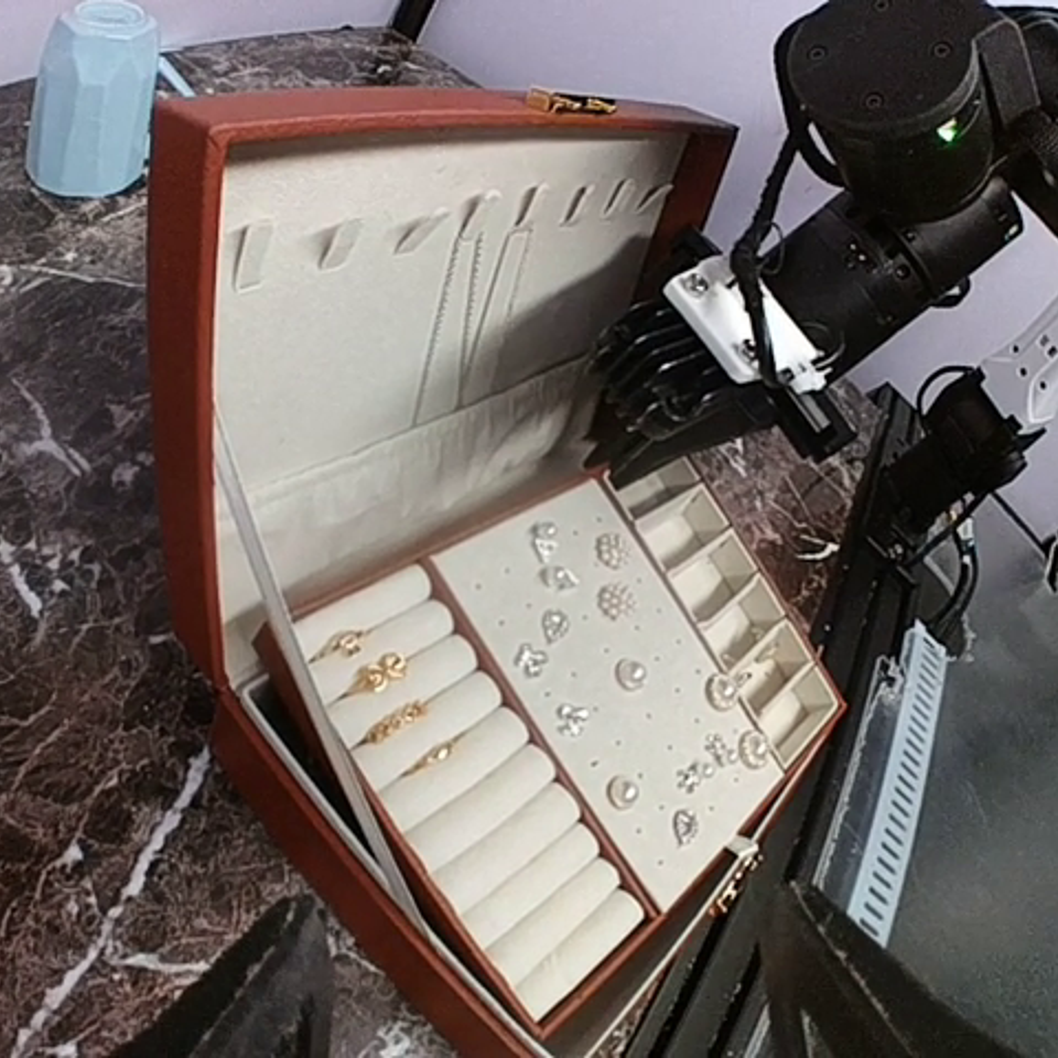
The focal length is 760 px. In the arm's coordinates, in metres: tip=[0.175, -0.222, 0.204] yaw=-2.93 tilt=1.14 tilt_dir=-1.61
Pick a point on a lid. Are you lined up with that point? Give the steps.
Lid: at (391, 270)
Where the gripper would land if it went straight down: (293, 983)
Gap right in the image ≈ -0.033 m, ignoring height (the point only appears right of the landing spot because of the viewpoint)
Gap up in the image ≈ 0.168 m
Image right, in the arm's axes = (cos(yaw), sin(yaw)) = (cos(-2.93), sin(-2.93)) = (-0.978, -0.210)
Image up, in the arm's axes = (-sin(yaw), cos(yaw)) = (0.210, -0.978)
Move = gap right * image right + gap up * image up = -0.033 * (-0.978, -0.210) + 0.168 * (0.210, -0.978) = (0.068, -0.157) m
New position = tip + move = (0.175, -0.222) + (0.068, -0.157) = (0.243, -0.379) m
Length of the move = sqrt(0.068^2 + (-0.157)^2) = 0.171 m
Lined up (within 0.02 m)? 0.171 >= 0.02, so no
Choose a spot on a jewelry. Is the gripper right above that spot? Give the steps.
Jewelry: at (618, 600)
Where the gripper would land if it went straight down: (293, 983)
Gap right in the image ≈ 0.092 m
Gap up in the image ≈ 0.145 m
Image right, in the arm's axes = (cos(yaw), sin(yaw)) = (cos(-2.93), sin(-2.93)) = (-0.978, -0.210)
Image up, in the arm's axes = (-sin(yaw), cos(yaw)) = (0.210, -0.978)
Move = gap right * image right + gap up * image up = 0.092 * (-0.978, -0.210) + 0.145 * (0.210, -0.978) = (-0.060, -0.161) m
New position = tip + move = (0.175, -0.222) + (-0.060, -0.161) = (0.115, -0.383) m
Length of the move = sqrt((-0.060)^2 + (-0.161)^2) = 0.172 m
Lined up (within 0.02 m)? 0.172 >= 0.02, so no
